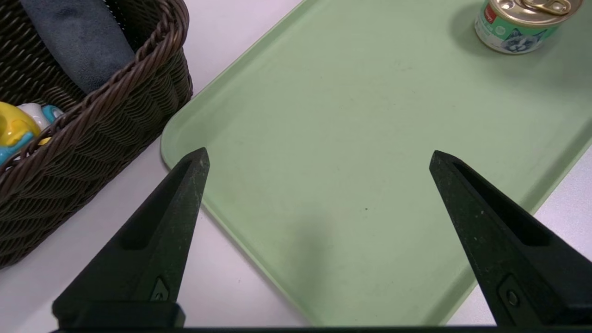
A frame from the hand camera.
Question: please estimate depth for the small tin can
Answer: It's about 9.2 inches away.

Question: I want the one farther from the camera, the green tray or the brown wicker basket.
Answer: Probably the green tray.

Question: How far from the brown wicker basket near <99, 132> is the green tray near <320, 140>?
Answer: Roughly 6.7 inches.

